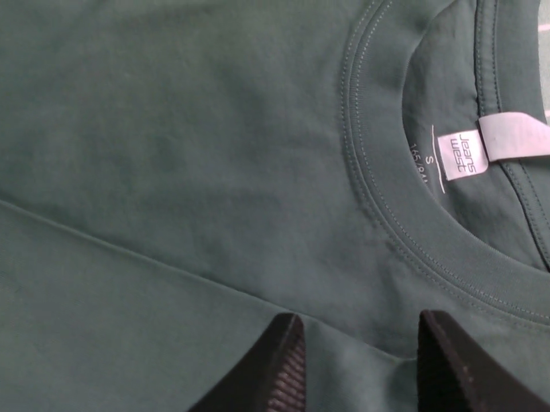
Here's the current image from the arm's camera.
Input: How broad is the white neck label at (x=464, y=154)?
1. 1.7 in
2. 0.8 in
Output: 2. 0.8 in
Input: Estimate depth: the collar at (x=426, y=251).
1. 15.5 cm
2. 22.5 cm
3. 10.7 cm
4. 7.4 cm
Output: 2. 22.5 cm
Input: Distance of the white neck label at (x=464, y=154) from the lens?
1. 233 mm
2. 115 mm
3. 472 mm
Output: 1. 233 mm
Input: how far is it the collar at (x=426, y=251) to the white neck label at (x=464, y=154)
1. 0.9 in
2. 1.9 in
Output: 2. 1.9 in
